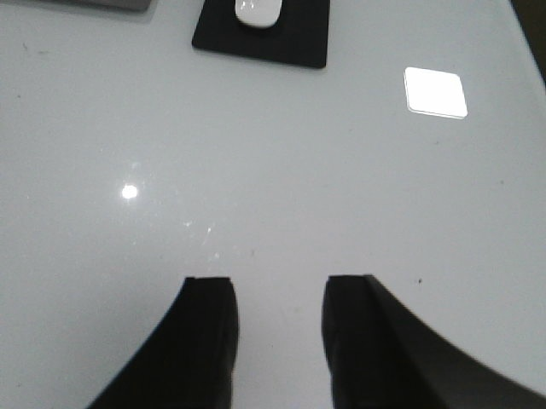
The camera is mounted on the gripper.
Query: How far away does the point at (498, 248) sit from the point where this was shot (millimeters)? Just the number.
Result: 403
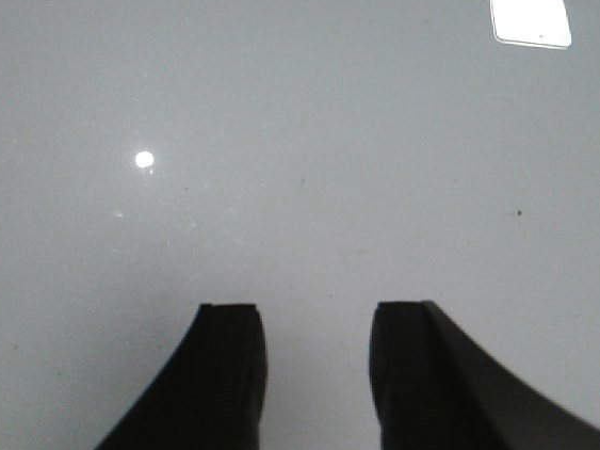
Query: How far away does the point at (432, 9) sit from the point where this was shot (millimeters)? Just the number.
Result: 438
